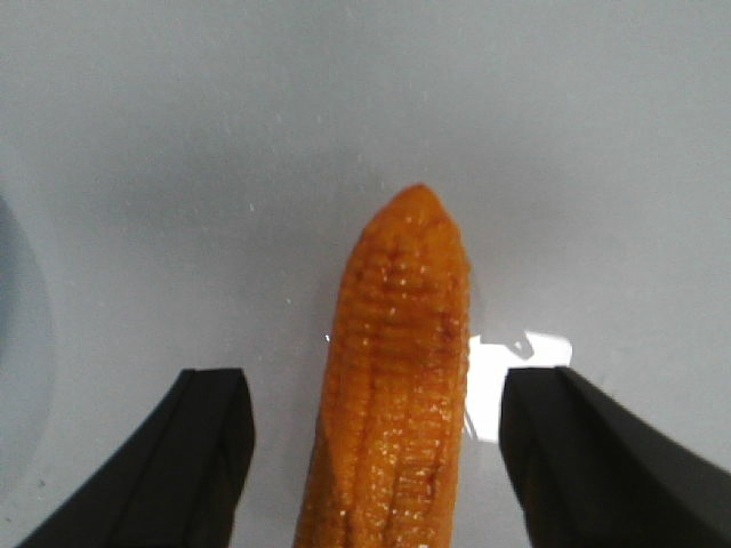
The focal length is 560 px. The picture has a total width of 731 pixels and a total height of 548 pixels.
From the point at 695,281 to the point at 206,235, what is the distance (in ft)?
0.54

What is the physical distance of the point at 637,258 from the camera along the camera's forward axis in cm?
18.6

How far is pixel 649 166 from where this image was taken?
18.3 centimetres

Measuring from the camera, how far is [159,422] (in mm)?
94

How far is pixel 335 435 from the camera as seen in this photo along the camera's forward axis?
154 mm

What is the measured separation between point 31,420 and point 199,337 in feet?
0.23

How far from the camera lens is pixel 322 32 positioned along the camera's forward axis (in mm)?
187

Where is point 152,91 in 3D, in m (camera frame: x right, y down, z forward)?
(-0.071, -0.057, 0.192)

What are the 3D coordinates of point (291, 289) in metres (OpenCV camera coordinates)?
(-0.024, 0.010, 0.195)

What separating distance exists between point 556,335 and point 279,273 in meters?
0.10

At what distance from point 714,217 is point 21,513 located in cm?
26.7

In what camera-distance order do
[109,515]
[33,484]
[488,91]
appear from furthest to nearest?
[33,484], [488,91], [109,515]

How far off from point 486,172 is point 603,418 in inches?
4.38

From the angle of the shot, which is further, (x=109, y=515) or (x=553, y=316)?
(x=553, y=316)

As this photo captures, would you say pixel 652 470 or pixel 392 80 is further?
pixel 392 80

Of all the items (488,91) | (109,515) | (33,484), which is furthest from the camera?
(33,484)

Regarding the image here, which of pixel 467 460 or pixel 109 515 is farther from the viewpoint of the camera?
pixel 467 460

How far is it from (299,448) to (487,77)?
0.468 ft

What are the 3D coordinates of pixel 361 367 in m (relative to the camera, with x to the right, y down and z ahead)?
(0.000, 0.029, 0.153)

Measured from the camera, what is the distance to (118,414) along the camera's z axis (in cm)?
20.5

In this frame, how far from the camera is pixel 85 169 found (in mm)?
196

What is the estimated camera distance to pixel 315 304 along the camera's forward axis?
0.641 feet

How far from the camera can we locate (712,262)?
18.4 centimetres
